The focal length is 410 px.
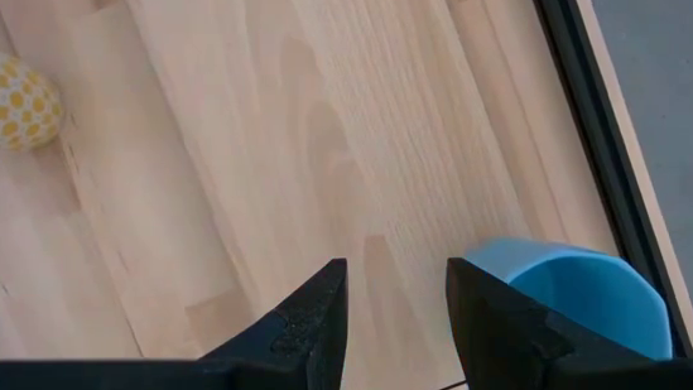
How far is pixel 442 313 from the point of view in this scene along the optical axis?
0.28 metres

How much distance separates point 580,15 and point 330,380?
31.8 centimetres

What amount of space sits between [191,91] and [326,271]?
0.23 metres

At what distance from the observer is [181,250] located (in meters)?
0.33

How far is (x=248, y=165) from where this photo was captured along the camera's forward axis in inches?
10.98

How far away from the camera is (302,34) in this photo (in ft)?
0.90

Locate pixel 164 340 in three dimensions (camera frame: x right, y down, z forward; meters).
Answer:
(-0.148, 0.118, 0.335)

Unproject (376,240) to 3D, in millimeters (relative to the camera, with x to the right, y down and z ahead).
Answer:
(21, 31, 276)

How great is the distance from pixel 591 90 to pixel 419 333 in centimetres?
21.3

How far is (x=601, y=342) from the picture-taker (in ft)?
0.20

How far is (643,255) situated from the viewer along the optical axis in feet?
0.98

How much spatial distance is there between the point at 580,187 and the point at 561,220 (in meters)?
0.03

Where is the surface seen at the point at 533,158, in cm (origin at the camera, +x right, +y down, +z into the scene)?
(14.5, -2.8, 31.1)

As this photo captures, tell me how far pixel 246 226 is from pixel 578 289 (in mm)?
211

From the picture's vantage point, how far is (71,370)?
0.04m

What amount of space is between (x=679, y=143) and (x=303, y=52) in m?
1.20

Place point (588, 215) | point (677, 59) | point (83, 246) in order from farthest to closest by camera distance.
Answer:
point (677, 59), point (83, 246), point (588, 215)

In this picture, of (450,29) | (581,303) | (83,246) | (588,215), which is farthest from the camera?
(83,246)

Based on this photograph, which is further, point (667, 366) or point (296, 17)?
point (296, 17)

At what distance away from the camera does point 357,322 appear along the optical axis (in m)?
0.28

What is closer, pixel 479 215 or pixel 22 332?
pixel 479 215

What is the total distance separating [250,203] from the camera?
0.28 m

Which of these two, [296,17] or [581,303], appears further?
[296,17]
